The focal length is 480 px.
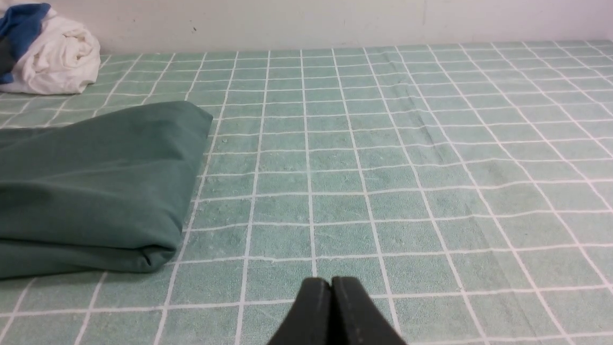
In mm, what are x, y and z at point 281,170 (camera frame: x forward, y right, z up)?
(462, -24, 2)

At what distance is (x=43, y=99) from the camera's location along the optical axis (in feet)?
2.059

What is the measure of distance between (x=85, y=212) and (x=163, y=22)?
495 mm

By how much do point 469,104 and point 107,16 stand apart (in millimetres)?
546

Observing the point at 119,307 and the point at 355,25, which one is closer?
the point at 119,307

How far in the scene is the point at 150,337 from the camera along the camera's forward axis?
301mm

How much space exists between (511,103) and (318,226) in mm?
318

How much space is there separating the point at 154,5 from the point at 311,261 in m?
0.546

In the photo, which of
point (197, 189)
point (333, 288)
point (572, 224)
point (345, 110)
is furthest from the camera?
point (345, 110)

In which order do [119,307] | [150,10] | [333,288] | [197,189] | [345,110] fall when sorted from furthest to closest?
[150,10], [345,110], [197,189], [119,307], [333,288]

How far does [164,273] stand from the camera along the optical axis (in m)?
0.349

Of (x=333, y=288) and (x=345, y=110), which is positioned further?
(x=345, y=110)

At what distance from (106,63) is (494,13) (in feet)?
1.915

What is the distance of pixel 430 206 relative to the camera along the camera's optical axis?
405 mm

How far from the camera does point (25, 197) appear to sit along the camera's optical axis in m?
0.336

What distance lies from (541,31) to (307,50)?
0.358 meters

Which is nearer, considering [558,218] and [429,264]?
[429,264]

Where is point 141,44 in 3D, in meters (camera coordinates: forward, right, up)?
(0.773, -0.257, 0.201)

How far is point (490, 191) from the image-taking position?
42.0cm

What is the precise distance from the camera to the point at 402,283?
332 millimetres

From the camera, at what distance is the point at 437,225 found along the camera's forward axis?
0.383 m

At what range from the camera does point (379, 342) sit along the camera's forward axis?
0.083 meters

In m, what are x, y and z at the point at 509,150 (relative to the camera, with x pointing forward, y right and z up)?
(0.477, 0.200, 0.021)
